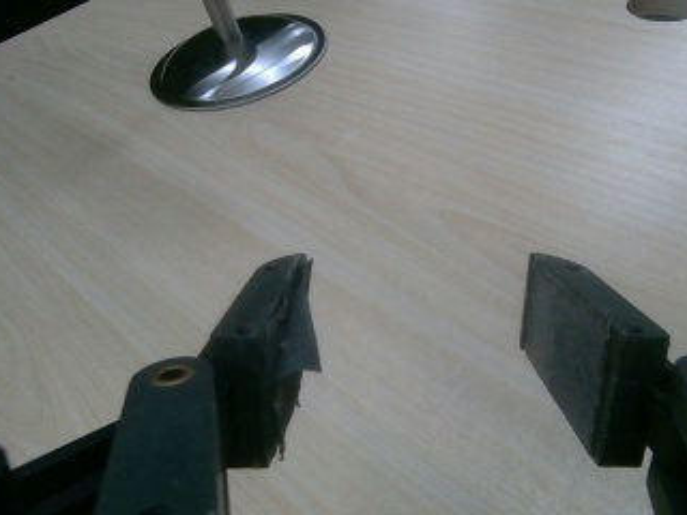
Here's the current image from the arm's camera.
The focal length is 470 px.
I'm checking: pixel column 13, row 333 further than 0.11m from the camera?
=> yes
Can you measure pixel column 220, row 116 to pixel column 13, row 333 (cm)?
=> It's about 18cm.
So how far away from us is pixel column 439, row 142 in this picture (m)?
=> I'd say 0.28m.
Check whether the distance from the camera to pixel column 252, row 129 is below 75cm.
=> yes
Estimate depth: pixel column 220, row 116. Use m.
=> Estimated at 0.34m.
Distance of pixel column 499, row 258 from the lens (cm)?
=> It's roughly 22cm from the lens.
